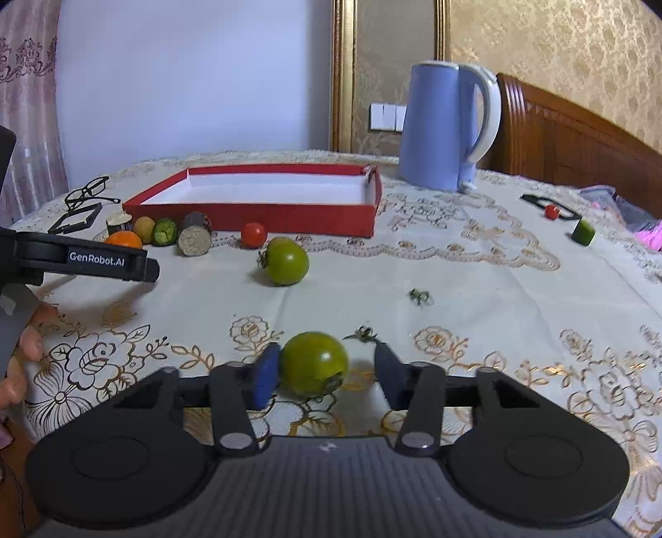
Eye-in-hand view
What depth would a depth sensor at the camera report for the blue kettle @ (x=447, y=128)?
about 44.3 centimeters
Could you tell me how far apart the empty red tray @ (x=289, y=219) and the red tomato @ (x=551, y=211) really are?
about 42.0 centimeters
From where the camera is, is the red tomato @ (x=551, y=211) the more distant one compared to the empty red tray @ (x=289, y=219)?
yes
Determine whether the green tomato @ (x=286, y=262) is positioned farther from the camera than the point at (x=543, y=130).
no
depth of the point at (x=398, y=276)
about 25.3 centimeters
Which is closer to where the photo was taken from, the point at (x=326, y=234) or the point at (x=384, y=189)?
the point at (x=326, y=234)
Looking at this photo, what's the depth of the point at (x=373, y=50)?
about 81.7 centimeters
